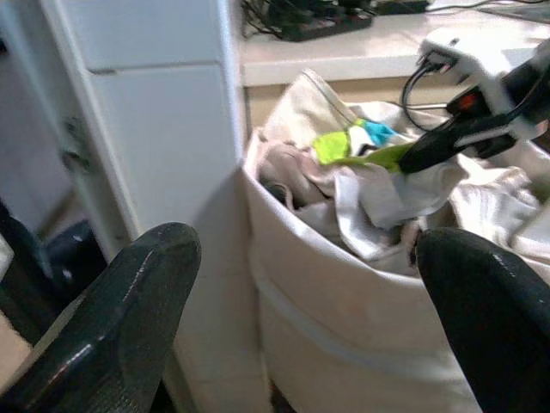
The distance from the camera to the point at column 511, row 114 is 25.9 centimeters.
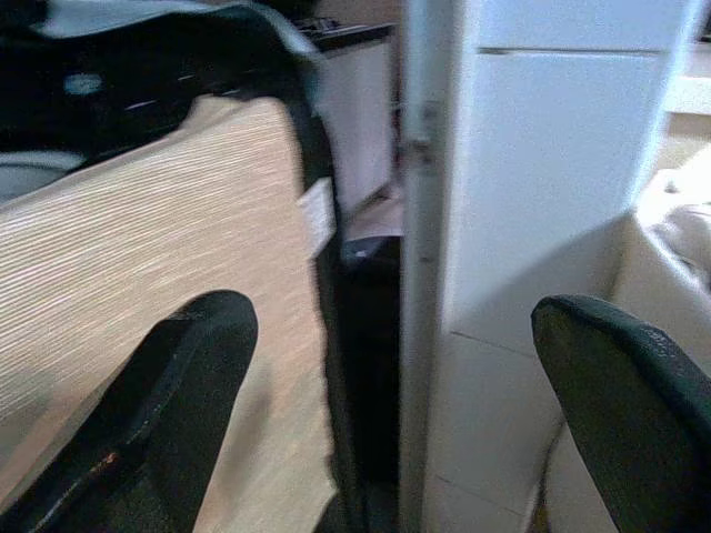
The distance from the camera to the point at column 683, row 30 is 27.0 centimeters.
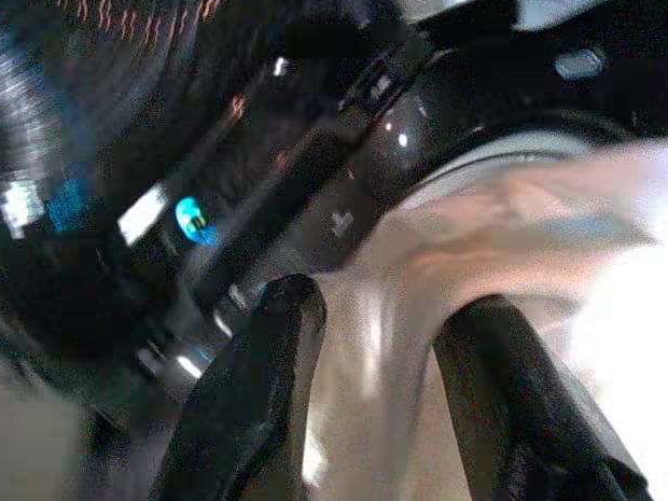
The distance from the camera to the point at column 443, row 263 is 8.9 centimeters.
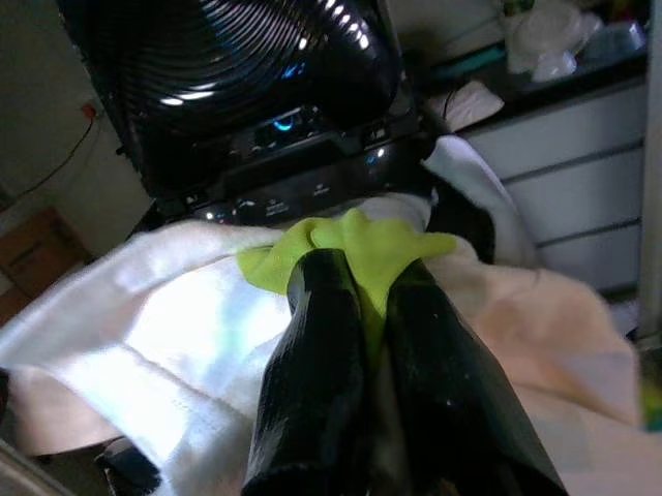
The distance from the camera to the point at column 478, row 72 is 107.7 centimeters.
